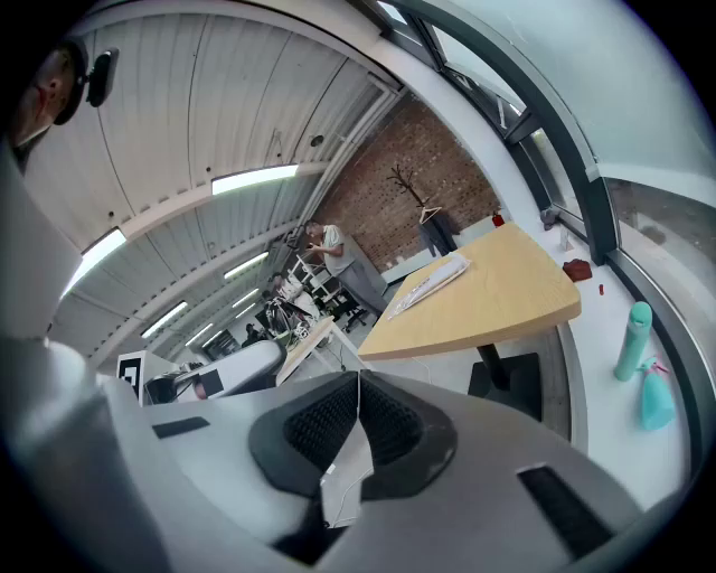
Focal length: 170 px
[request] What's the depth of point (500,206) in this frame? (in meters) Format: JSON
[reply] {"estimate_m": 1.92}
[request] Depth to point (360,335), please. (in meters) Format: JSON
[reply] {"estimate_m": 2.72}
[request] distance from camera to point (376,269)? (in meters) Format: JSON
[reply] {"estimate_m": 3.92}
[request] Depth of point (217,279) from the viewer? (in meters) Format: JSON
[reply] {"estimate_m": 3.70}
